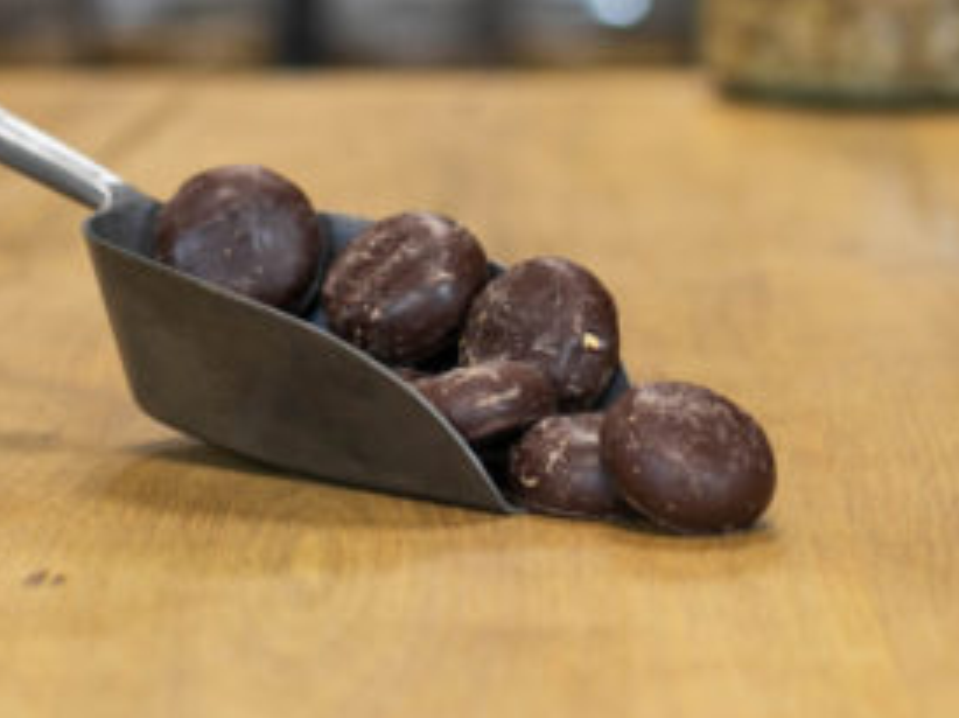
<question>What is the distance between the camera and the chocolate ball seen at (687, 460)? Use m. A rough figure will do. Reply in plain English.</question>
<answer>The depth of the chocolate ball seen at (687, 460) is 1.02 m.</answer>
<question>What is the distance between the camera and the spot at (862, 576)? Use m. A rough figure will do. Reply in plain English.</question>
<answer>The depth of the spot at (862, 576) is 1.00 m.</answer>
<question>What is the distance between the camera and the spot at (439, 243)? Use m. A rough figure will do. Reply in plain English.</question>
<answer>The depth of the spot at (439, 243) is 1.10 m.</answer>
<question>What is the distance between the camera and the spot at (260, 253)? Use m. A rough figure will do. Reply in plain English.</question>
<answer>The depth of the spot at (260, 253) is 1.10 m.</answer>
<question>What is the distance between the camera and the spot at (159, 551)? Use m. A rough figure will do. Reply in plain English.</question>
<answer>The depth of the spot at (159, 551) is 1.02 m.</answer>
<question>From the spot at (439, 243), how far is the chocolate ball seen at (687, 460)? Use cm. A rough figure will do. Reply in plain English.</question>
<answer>The distance separating the spot at (439, 243) and the chocolate ball seen at (687, 460) is roughly 12 cm.</answer>
